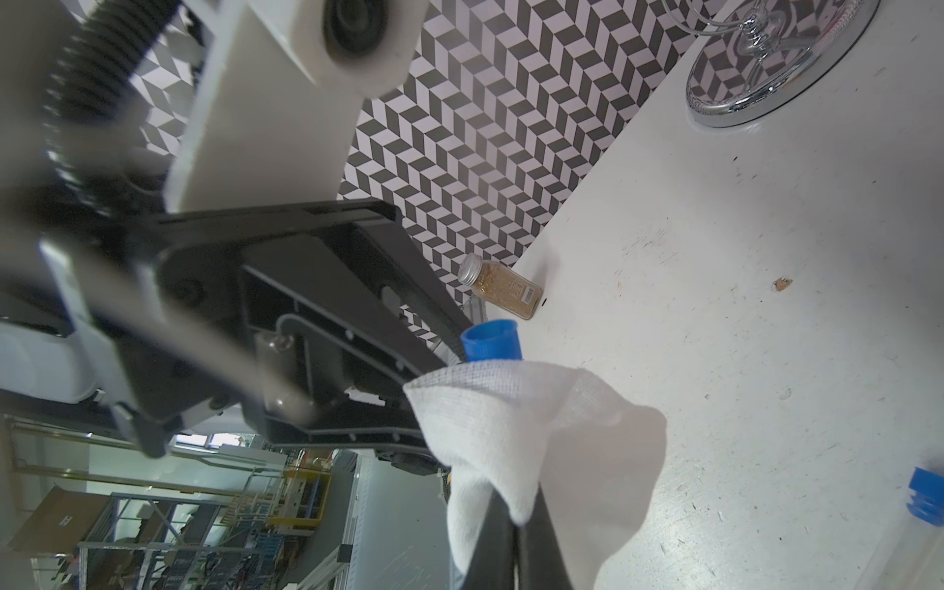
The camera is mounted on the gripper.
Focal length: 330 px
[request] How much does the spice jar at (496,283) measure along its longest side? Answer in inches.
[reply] About 4.7 in.
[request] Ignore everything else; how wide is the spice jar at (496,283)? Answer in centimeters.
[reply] About 4.9 cm.
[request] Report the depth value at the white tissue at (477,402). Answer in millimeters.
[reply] About 82 mm.
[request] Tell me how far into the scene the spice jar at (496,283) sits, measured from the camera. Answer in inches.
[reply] About 17.2 in.
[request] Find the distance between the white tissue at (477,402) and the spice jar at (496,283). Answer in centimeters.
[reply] About 35.7 cm.
